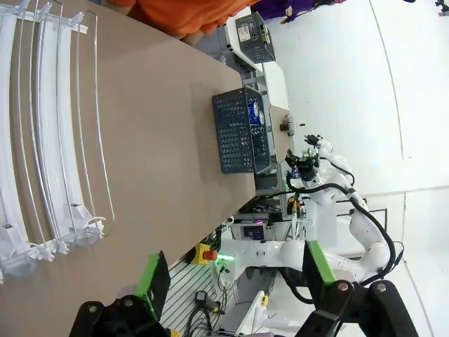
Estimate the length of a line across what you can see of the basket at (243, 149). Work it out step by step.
Physical span: about 28.5 cm
Edges: (236, 89), (246, 172)
Span in pixels = sqrt((246 - 236)^2 + (172 - 89)^2) = 84 px
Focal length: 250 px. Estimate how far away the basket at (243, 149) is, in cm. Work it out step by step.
Depth = focal length * physical span / span in pixels = 250 * 28.5 / 84 = 84.8 cm
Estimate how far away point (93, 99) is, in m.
0.40
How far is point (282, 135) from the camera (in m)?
2.91
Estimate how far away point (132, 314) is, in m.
0.09
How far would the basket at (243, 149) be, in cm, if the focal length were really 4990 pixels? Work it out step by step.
Depth = focal length * physical span / span in pixels = 4990 * 28.5 / 84 = 1693.0 cm
